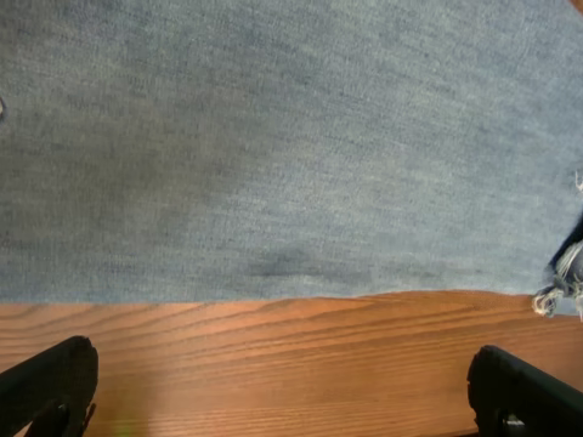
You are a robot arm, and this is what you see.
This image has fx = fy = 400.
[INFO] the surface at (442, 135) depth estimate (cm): 23.8
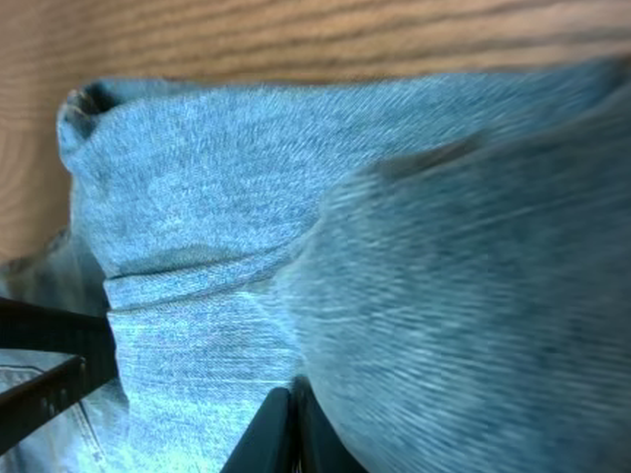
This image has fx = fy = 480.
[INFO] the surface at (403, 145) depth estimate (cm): 8.5
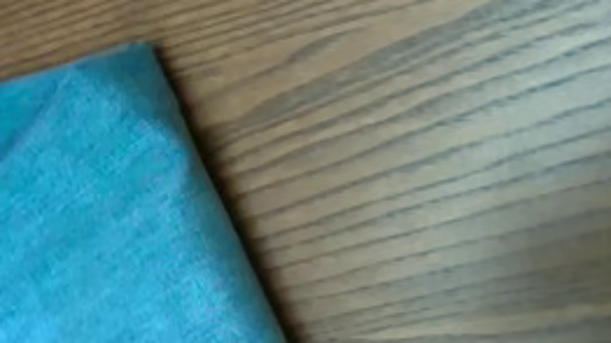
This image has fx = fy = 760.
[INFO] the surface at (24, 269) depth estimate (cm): 33.5
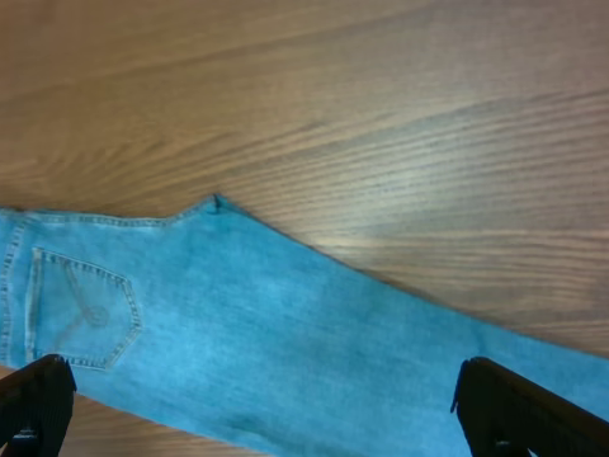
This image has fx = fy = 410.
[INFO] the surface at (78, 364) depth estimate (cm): 46.6
